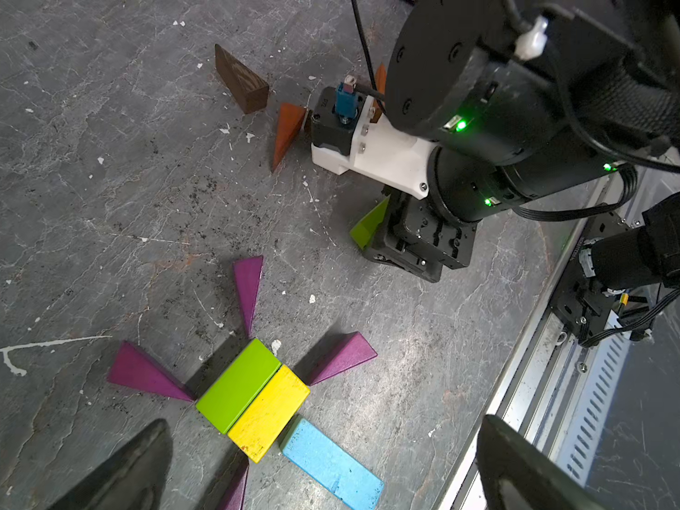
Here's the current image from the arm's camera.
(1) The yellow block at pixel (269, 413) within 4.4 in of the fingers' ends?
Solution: no
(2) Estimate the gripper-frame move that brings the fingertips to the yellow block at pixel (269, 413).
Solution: left 1.6 in / down 4.2 in / forward 3.7 in
